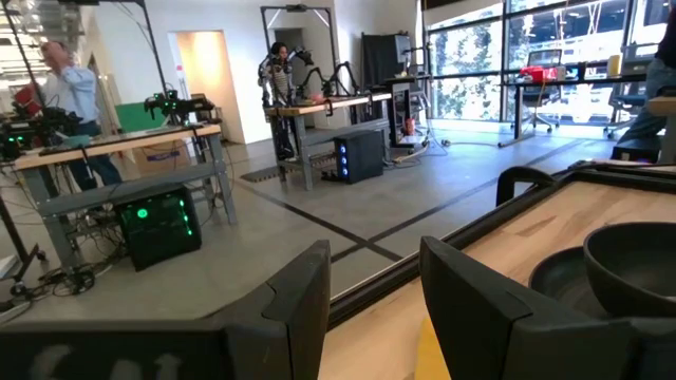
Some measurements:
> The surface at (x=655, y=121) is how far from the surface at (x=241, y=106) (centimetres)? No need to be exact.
443 centimetres.
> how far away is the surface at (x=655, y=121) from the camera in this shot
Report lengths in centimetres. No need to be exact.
199 centimetres.
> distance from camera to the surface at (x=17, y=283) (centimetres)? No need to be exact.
207 centimetres.
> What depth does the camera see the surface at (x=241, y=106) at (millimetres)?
4860 millimetres.
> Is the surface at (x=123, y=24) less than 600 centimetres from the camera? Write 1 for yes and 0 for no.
1
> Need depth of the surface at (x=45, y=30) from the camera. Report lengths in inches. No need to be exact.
114 inches.
